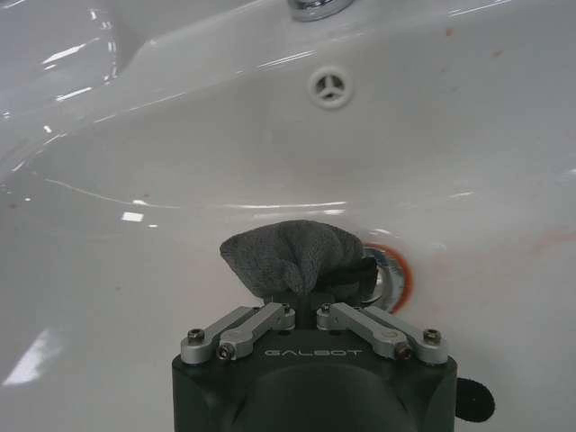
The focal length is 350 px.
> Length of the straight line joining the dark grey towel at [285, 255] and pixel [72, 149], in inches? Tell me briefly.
About 7.7 in, straight-line.
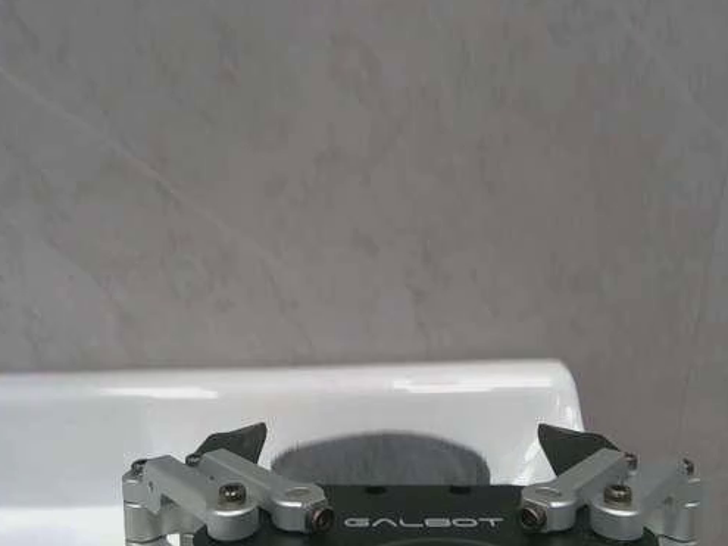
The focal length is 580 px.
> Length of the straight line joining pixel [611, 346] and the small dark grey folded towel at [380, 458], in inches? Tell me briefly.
About 5.5 in, straight-line.
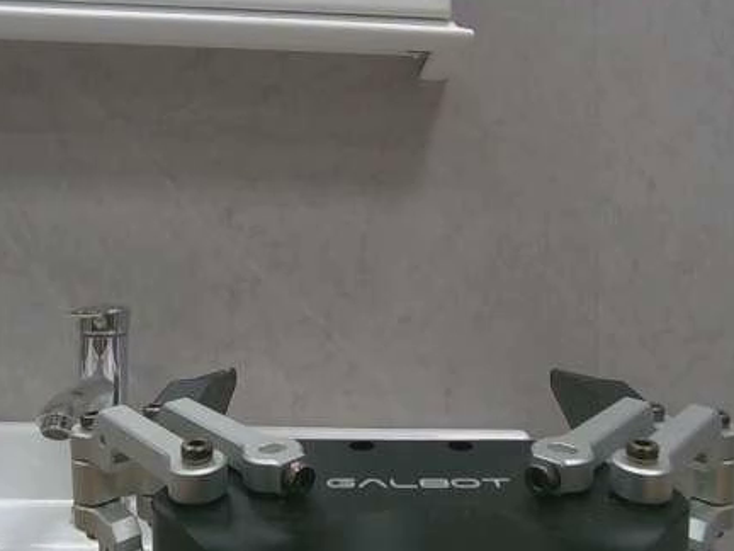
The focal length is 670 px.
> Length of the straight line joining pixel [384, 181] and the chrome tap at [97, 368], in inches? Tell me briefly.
About 12.8 in, straight-line.
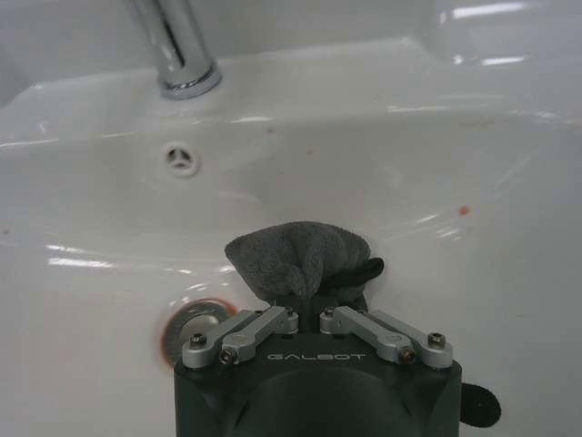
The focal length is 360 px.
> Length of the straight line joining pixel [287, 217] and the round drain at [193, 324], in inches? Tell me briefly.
About 4.5 in, straight-line.
